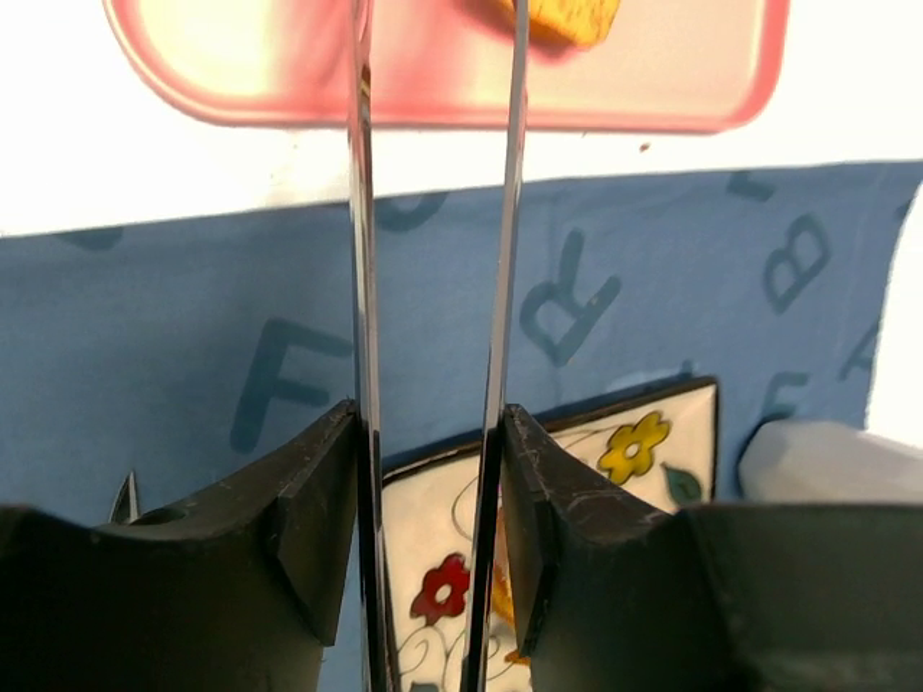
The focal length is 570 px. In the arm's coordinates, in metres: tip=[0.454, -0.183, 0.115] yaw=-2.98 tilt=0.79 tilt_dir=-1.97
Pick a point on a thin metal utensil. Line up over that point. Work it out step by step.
Thin metal utensil: at (514, 180)
Spot straight below the gripper: (329, 342)
Offset right in the image ≈ 0.082 m
Offset up in the image ≈ 0.065 m
Image right, in the arm's axes = (cos(yaw), sin(yaw)) = (cos(-2.98), sin(-2.98)) = (-0.987, -0.161)
Image up, in the arm's axes = (-sin(yaw), cos(yaw)) = (0.161, -0.987)
Move = offset right × image right + offset up × image up = 0.082 × (-0.987, -0.161) + 0.065 × (0.161, -0.987) = (-0.070, -0.077) m
New position = tip + move = (0.454, -0.183) + (-0.070, -0.077) = (0.384, -0.260) m
Distance to move = √((-0.070)² + (-0.077)²) = 0.104 m
Lined up before moving (within 0.02 m)? 0.104 ≥ 0.02, so no
